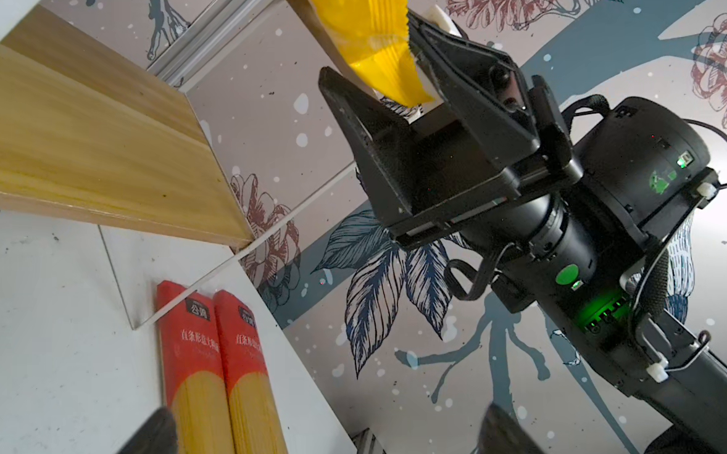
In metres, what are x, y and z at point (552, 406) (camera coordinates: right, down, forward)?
(0.296, 0.262, 0.722)

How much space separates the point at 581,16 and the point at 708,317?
1.501ft

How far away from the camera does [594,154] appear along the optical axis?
261 mm

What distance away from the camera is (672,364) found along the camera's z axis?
0.292 meters

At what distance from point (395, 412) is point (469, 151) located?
0.644 m

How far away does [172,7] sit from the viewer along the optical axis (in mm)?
666

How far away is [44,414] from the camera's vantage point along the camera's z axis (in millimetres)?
309

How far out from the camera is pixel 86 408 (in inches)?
13.45

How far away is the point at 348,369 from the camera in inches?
30.40

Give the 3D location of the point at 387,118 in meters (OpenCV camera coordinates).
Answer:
(0.013, -0.058, 0.230)

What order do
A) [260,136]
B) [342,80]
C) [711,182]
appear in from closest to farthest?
[342,80]
[711,182]
[260,136]

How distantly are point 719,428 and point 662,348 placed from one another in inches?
4.49

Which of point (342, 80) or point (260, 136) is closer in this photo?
point (342, 80)

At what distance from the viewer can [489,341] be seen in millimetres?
725

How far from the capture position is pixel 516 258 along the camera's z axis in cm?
25.4

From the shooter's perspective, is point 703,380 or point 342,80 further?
point 703,380

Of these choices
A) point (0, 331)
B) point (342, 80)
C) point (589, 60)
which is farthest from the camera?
point (589, 60)

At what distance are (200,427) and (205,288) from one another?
20.3 centimetres

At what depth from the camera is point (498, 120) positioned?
0.589 feet

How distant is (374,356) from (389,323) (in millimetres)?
62

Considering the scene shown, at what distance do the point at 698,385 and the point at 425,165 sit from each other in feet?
0.796

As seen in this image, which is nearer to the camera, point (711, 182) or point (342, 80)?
point (342, 80)

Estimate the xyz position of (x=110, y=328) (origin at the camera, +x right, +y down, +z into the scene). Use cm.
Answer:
(-25.3, 9.3, 40.2)
